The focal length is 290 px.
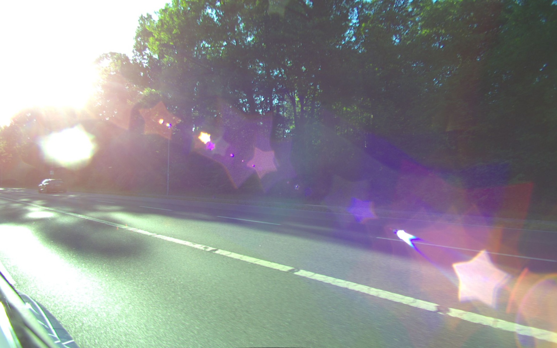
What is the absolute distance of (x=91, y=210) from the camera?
547 inches

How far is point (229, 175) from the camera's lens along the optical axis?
2466 centimetres

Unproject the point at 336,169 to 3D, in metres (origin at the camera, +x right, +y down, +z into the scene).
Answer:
(3.83, -0.21, 17.94)

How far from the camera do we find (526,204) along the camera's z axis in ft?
37.4

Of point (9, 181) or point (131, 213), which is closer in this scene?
point (131, 213)

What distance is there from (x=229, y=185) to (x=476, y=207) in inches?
684

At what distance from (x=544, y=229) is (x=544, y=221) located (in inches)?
61.7

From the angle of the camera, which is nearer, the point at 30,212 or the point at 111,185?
the point at 30,212

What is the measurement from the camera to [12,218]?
11437 mm

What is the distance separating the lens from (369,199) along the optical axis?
642 inches

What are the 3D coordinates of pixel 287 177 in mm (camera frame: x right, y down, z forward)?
(921, 326, 19837)

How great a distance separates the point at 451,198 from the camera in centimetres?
1352

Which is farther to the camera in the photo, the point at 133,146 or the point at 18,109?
the point at 18,109

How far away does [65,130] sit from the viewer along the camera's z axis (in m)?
51.1

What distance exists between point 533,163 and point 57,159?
62.0 meters

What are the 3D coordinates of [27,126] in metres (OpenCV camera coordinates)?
(-53.13, -9.66, 62.37)

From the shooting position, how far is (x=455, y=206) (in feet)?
41.2

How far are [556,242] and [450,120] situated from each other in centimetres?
1226

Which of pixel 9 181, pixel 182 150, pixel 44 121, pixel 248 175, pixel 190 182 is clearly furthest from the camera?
pixel 9 181

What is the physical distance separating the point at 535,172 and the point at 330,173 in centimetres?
902

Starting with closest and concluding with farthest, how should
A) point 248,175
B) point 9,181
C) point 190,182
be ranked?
point 248,175, point 190,182, point 9,181

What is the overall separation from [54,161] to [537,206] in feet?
203

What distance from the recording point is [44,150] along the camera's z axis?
60.6m
